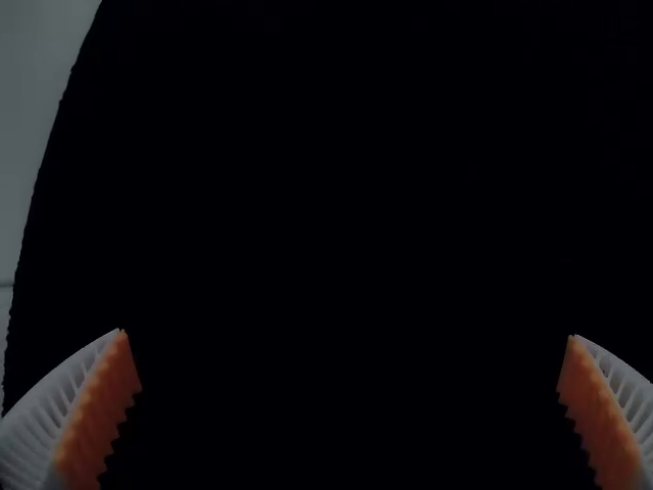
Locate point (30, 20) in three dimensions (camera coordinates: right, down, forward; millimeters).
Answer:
(-306, -223, 401)

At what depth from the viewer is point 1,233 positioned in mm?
275

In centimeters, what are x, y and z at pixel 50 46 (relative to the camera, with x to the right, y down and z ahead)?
(-24.9, -17.3, 37.0)

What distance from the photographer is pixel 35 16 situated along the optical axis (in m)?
0.404

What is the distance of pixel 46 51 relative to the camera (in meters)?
0.366

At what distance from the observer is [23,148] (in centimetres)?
30.9

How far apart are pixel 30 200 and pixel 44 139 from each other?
0.051m

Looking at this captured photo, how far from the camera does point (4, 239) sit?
0.273 m

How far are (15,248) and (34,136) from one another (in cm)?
9.1

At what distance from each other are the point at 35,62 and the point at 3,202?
14.8 cm

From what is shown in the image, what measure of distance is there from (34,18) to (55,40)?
0.246 feet

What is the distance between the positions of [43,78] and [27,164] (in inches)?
3.64

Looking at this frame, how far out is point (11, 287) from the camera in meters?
0.261

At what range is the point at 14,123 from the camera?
0.324 metres

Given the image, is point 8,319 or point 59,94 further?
point 59,94

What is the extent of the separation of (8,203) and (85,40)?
0.497ft

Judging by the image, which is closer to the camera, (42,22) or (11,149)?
(11,149)

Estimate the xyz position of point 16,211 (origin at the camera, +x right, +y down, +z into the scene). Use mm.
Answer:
(-203, -26, 283)

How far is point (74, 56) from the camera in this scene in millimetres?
356

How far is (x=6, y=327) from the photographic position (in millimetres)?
248
